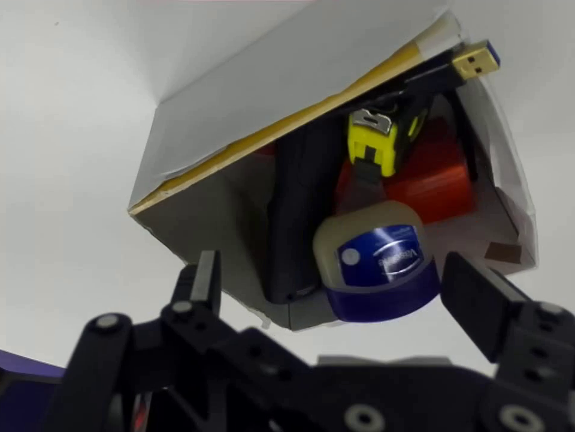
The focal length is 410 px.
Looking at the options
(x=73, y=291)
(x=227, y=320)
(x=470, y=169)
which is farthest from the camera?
(x=227, y=320)

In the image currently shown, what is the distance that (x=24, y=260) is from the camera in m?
0.41

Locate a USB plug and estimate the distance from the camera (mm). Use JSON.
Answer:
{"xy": [475, 59], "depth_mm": 152}

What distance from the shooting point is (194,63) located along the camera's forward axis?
0.26 meters

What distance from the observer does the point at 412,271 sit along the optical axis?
24.3cm

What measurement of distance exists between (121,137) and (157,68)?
67mm

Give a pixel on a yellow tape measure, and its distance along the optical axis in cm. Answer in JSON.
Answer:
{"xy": [375, 141], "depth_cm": 21.2}

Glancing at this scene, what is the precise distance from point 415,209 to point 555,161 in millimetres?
133

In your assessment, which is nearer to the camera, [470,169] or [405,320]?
[470,169]

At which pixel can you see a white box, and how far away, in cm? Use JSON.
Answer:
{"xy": [285, 101], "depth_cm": 18.4}

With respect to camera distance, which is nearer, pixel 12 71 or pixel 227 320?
pixel 12 71

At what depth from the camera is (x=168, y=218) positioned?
243 millimetres

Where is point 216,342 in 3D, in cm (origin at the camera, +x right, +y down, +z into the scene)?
(-1.7, 3.1, 9.8)

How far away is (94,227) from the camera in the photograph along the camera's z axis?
1.216 feet

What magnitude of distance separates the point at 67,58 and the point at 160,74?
59 mm

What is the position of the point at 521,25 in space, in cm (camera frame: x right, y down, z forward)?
(13.5, -11.0, 25.1)

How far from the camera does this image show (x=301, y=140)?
0.766 feet

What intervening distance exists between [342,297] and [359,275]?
0.058 ft

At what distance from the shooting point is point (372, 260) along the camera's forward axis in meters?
0.24

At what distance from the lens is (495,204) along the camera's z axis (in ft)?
0.96
